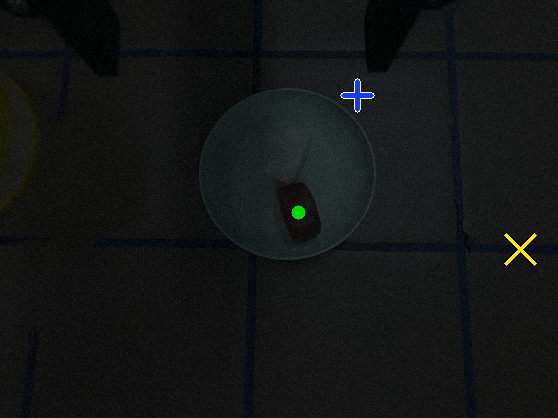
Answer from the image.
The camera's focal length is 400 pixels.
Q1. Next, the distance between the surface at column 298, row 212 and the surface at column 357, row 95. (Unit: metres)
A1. 0.175 m

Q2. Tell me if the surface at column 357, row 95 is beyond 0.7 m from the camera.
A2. nope

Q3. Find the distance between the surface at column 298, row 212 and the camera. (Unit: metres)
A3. 0.432 m

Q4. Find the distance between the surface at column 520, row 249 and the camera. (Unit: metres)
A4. 0.462 m

